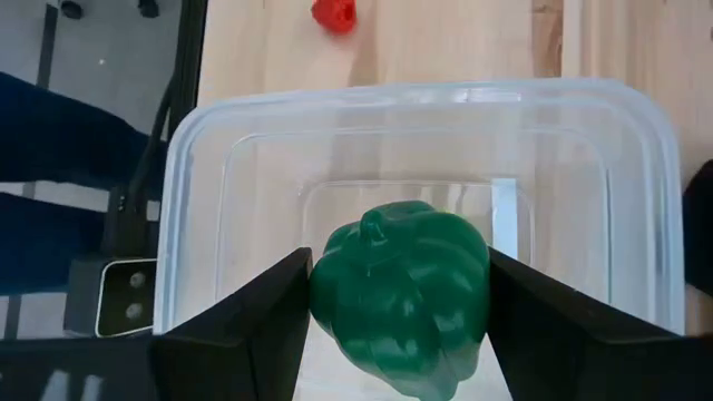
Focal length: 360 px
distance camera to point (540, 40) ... 0.190 m
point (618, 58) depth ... 0.179 m
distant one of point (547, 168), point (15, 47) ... point (15, 47)
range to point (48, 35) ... 1.489 m
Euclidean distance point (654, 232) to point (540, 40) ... 0.130 m
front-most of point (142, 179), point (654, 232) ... point (654, 232)
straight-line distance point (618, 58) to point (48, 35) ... 2.041 m
